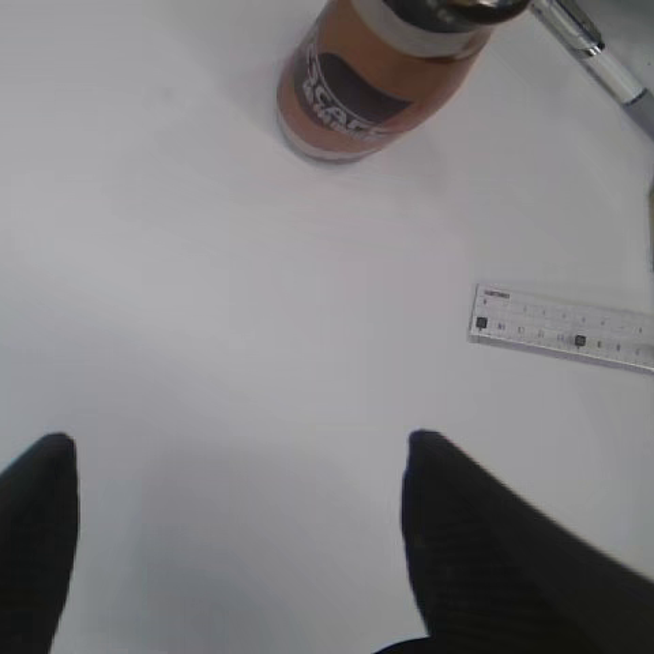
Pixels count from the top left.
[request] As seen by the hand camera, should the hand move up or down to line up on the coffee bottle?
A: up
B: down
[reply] A
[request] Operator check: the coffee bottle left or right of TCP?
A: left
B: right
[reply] B
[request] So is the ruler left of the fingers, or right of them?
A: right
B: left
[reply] A
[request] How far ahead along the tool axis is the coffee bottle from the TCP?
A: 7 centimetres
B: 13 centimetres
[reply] B
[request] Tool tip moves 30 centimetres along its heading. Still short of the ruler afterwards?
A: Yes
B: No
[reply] B
